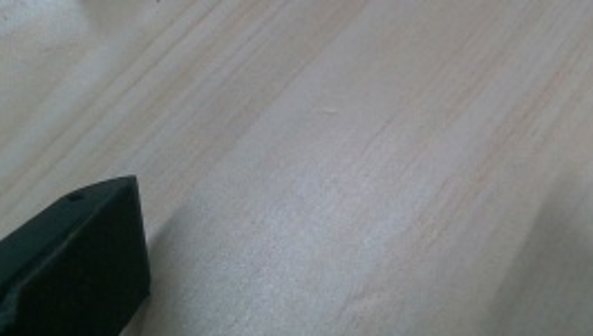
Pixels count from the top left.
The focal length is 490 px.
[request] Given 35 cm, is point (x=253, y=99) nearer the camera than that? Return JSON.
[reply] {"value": true}
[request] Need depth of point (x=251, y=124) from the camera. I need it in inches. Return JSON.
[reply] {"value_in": 6.4}
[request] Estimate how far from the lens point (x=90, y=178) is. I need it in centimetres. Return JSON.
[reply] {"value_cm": 16.2}
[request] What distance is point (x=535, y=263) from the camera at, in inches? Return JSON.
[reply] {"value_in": 5.2}
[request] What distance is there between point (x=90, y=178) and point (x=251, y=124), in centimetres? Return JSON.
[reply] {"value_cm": 5.5}
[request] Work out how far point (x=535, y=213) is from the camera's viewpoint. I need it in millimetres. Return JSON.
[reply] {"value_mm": 138}
